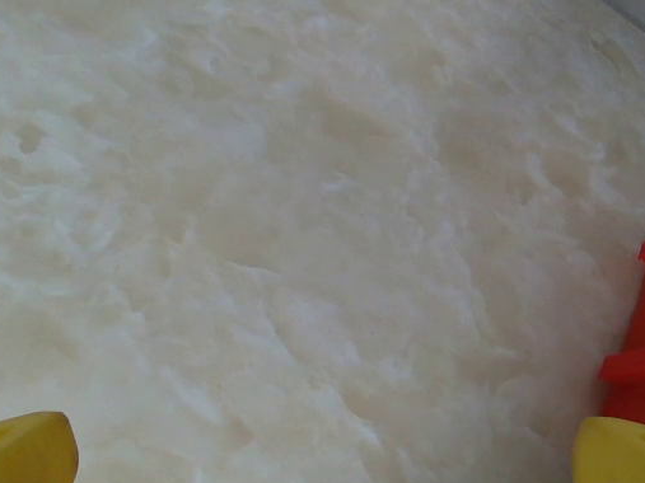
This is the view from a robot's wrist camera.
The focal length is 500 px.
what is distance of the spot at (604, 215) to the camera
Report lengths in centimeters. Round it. Approximately 31 cm
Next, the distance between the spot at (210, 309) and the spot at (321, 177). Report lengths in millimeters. Approximately 87 mm
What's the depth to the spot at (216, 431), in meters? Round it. Approximately 0.19 m
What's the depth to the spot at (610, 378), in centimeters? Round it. Approximately 25 cm
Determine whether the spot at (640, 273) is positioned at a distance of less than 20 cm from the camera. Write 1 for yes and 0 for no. 0
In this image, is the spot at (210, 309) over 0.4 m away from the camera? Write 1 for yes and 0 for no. 0
